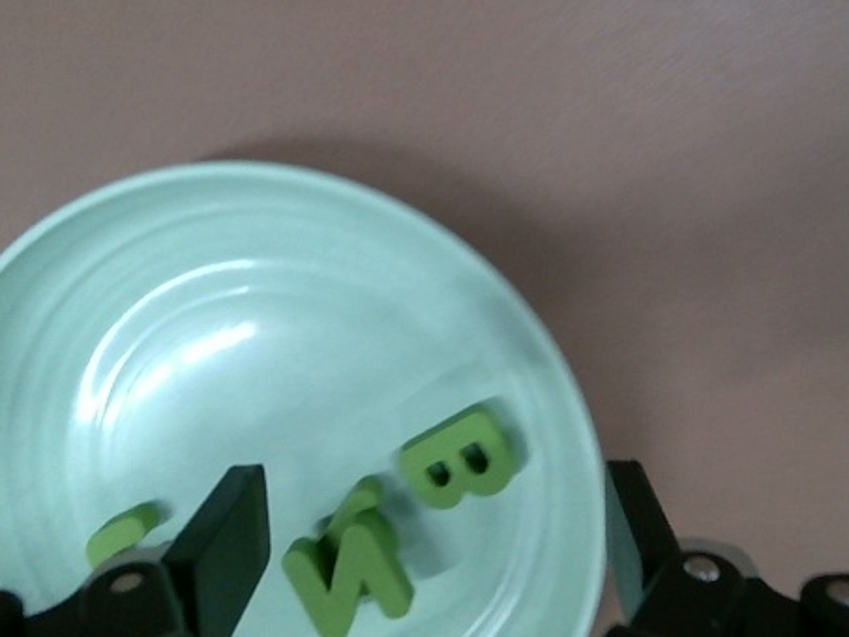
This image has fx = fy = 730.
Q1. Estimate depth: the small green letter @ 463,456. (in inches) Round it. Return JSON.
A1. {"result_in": 8}

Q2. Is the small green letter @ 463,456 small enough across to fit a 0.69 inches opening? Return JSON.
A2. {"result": false}

